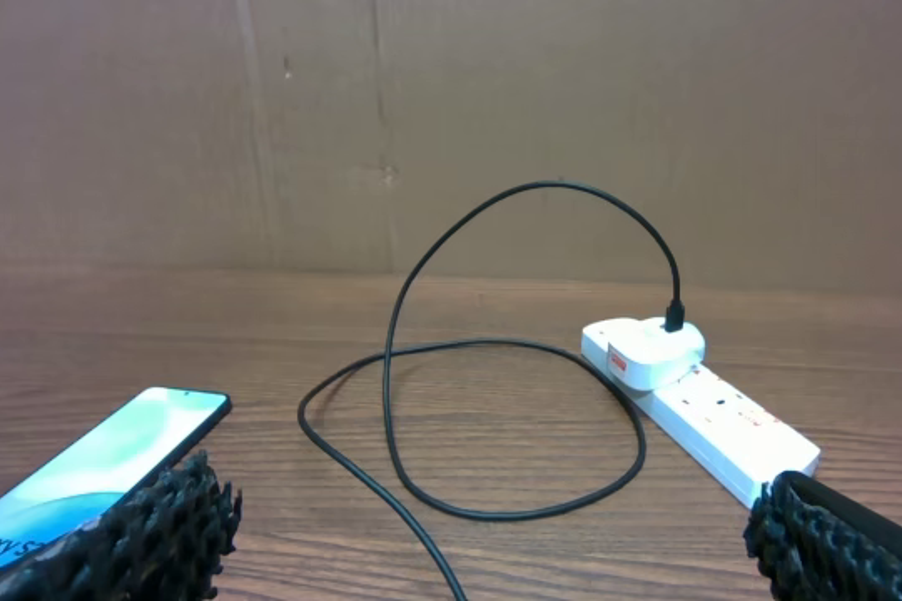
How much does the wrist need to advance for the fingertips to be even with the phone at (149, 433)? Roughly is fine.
23 centimetres.
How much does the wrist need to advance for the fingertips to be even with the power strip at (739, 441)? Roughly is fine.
20 centimetres.
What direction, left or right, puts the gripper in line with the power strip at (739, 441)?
Right.
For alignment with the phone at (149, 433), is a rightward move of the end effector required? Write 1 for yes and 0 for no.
0
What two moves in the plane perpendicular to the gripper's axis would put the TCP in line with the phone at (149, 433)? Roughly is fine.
Left: 25 centimetres; down: 17 centimetres.
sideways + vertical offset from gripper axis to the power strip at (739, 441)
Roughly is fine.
Right: 15 centimetres; down: 15 centimetres.
